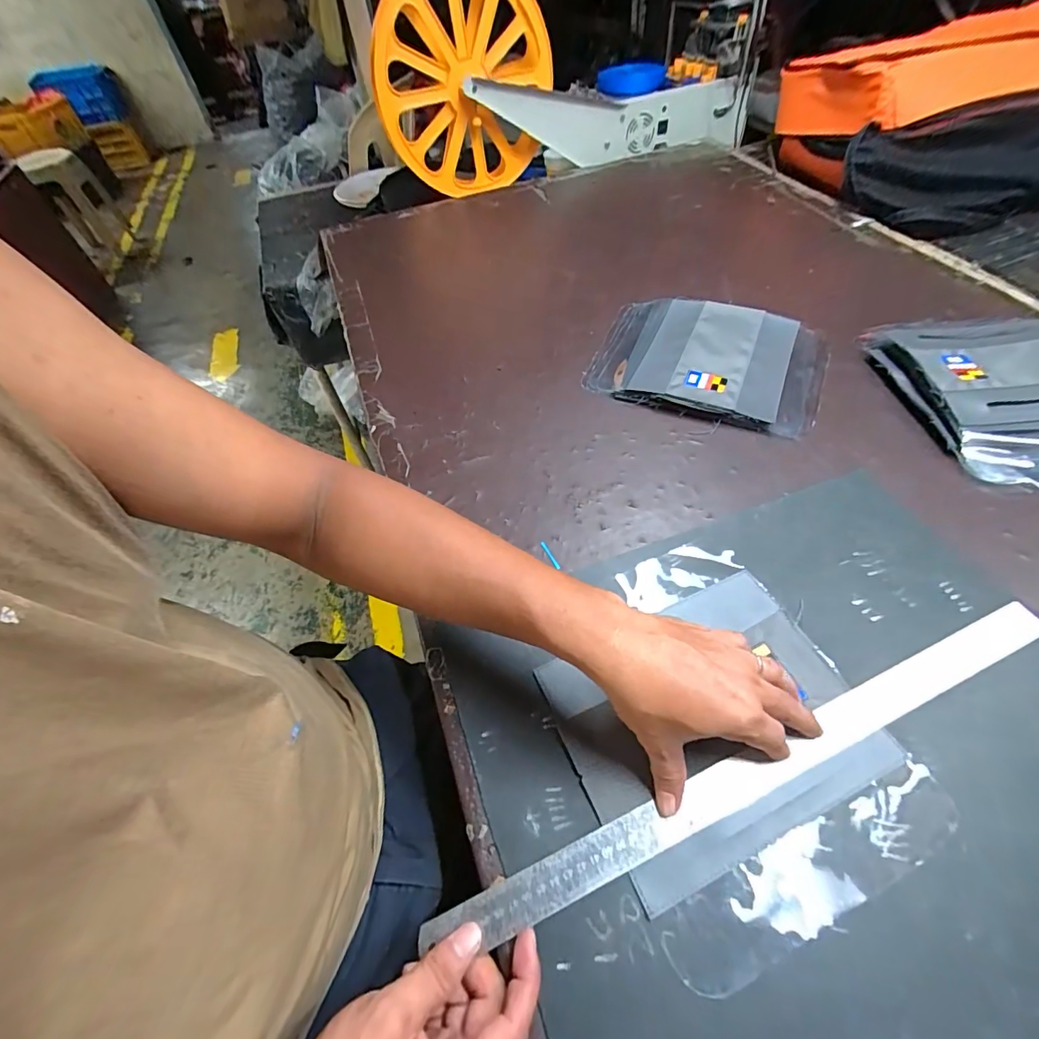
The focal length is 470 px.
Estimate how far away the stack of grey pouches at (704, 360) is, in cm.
62.3
